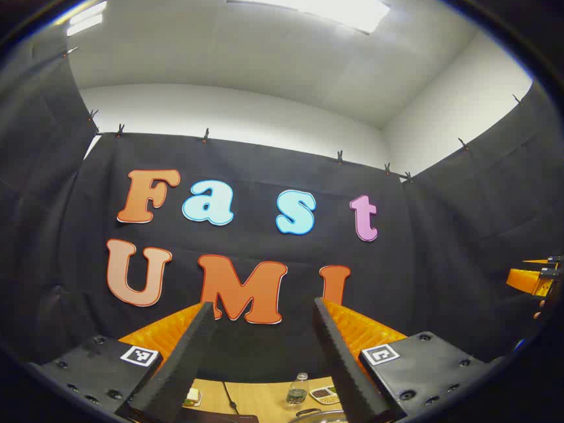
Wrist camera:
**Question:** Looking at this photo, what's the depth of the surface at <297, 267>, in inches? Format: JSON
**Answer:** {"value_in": 32.5}

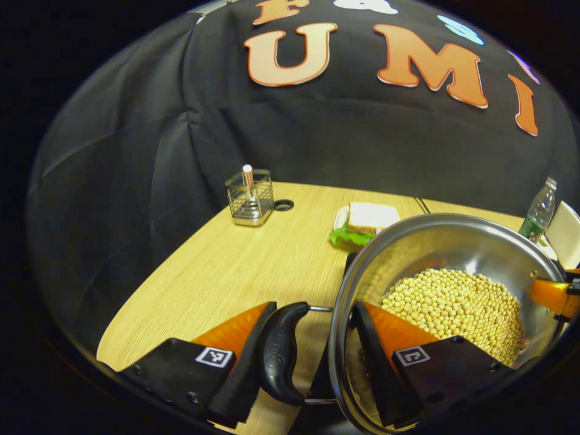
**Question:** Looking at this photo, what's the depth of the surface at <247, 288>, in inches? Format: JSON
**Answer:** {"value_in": 10.4}

